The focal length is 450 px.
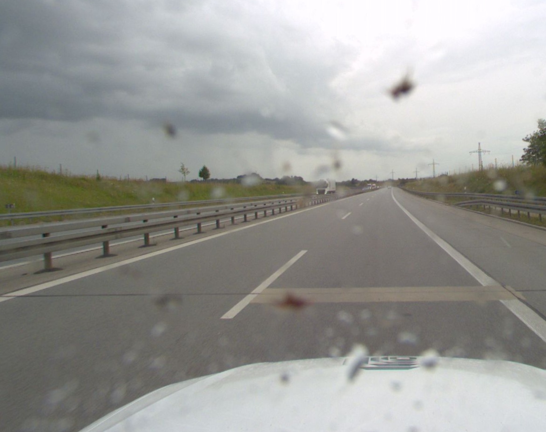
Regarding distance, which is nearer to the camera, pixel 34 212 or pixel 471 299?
pixel 471 299

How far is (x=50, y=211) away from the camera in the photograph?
31.7 meters

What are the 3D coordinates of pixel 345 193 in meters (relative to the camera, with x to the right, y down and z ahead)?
(12.98, -3.78, 77.14)

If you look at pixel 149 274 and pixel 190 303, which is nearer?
pixel 190 303

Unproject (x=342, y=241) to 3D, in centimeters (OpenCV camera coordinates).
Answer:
(211, 72, 1312)

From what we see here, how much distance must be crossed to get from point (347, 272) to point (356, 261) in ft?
4.28

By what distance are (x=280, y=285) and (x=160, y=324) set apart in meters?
2.25

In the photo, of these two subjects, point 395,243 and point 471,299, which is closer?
point 471,299

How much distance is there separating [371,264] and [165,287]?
3754 millimetres

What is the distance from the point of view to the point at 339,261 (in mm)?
9507

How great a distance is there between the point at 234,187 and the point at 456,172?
36.5 meters

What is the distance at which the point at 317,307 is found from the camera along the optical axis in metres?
6.02

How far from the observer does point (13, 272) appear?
37.2 ft

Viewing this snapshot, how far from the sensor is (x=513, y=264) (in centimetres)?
806

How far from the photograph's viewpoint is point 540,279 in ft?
21.6

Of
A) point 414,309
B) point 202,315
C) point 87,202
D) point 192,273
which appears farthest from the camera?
point 87,202

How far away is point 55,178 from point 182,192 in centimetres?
1665

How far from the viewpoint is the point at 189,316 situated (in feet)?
19.5

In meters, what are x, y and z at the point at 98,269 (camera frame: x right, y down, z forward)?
(-3.24, 1.00, 9.97)

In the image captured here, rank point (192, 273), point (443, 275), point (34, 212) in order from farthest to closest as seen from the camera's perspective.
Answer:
1. point (34, 212)
2. point (192, 273)
3. point (443, 275)

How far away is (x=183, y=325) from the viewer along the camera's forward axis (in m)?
5.55

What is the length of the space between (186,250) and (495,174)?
3513cm

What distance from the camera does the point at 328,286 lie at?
7.03 metres
